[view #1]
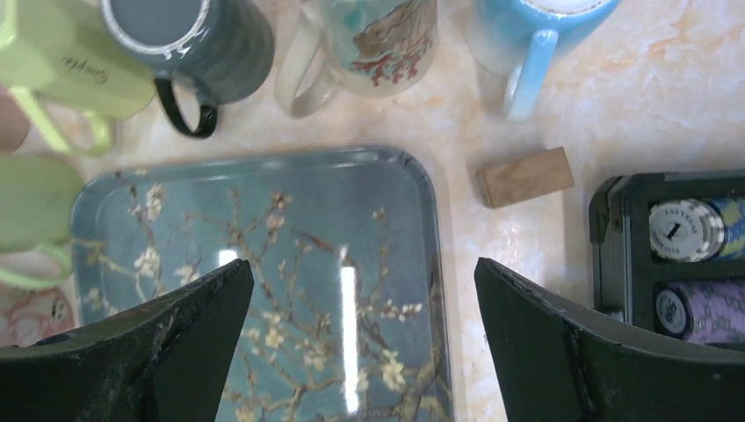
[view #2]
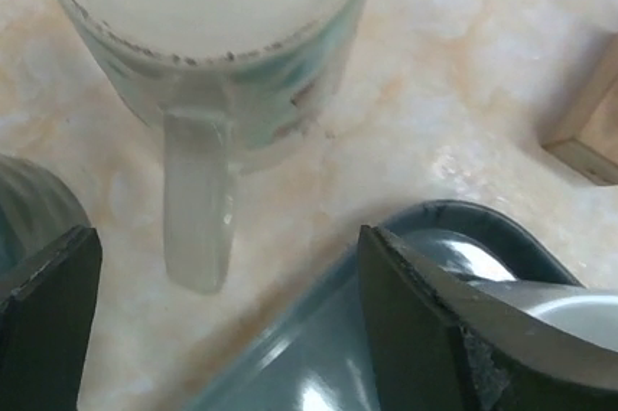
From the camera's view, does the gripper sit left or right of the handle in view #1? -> Left
